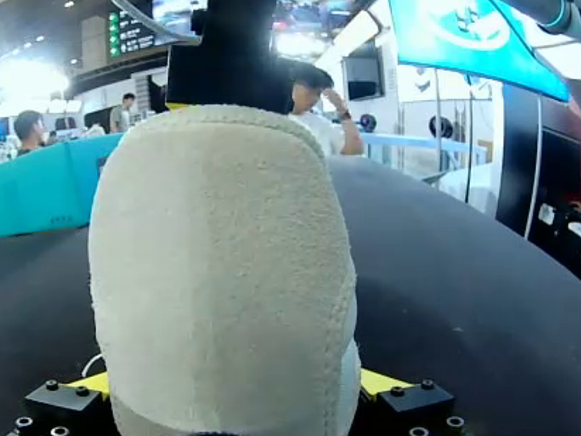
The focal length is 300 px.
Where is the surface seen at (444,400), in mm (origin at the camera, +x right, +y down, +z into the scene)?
(46, 48, 65)

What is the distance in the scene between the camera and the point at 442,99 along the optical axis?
339.1 cm

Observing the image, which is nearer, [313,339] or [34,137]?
[313,339]

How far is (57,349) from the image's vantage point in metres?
0.14

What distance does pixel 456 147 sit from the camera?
2277 millimetres

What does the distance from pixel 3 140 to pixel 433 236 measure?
264.24 inches

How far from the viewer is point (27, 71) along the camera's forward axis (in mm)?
3814

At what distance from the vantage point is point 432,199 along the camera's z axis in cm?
49.3

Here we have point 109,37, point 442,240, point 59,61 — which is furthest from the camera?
point 109,37

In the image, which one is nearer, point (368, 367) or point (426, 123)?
point (368, 367)

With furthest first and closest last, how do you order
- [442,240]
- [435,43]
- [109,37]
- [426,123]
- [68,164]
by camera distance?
[109,37], [426,123], [435,43], [68,164], [442,240]

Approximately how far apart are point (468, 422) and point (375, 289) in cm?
12.9

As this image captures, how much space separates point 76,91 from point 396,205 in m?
7.05

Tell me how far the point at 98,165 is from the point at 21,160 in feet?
0.46

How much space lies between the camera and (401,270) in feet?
0.82

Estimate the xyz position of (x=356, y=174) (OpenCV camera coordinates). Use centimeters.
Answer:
(15.8, -10.6, 70.1)

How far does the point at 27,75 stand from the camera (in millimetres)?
3846

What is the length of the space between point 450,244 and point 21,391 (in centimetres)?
40.4

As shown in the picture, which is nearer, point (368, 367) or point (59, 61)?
point (368, 367)

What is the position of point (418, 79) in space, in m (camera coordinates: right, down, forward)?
(1.962, -2.085, 3.845)

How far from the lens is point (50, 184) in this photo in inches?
13.86

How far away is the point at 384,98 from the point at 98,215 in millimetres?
5560

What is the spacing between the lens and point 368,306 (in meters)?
0.20
